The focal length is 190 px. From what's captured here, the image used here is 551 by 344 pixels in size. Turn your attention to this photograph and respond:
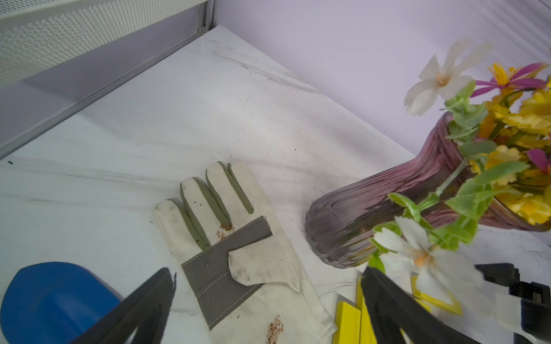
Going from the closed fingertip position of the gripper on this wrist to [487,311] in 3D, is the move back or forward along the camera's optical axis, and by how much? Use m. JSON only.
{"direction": "back", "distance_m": 0.019}

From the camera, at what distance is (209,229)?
25.5 cm

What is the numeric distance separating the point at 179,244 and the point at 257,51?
0.452 meters

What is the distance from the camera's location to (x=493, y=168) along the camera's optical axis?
4.06 inches

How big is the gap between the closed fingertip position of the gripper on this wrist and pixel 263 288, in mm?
179

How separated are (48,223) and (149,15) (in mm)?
226

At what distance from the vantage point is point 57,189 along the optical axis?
22.2 cm

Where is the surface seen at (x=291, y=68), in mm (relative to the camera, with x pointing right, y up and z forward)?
(52, 247, 503)

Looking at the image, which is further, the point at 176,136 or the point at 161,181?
the point at 176,136

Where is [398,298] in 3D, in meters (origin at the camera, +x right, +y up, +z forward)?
(0.048, -0.045, 0.072)

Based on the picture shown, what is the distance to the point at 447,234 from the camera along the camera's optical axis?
3.82 inches

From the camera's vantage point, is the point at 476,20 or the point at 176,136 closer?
the point at 176,136

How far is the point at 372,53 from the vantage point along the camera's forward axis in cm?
42.2

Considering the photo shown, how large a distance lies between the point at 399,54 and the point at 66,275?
61.3cm

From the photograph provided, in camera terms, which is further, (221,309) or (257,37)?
(257,37)

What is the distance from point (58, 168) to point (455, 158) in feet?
1.291

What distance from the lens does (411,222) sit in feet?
0.300

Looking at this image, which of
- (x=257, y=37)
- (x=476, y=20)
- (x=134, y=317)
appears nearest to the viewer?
(x=134, y=317)

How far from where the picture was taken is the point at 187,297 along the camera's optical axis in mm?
218

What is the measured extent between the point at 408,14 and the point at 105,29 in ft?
1.558

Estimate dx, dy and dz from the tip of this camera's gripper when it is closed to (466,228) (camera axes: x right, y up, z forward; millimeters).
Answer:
(100, 22, 4)

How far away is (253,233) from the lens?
273 millimetres

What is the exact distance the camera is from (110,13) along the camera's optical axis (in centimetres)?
13.3

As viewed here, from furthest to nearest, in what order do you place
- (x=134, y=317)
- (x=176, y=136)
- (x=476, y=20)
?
1. (x=476, y=20)
2. (x=176, y=136)
3. (x=134, y=317)

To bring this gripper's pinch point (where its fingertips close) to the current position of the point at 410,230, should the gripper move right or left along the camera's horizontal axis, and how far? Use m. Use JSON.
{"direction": "right", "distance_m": 0.068}

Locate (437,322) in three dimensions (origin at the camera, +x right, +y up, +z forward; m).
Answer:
(0.054, -0.046, 0.062)

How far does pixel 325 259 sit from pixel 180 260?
0.651ft
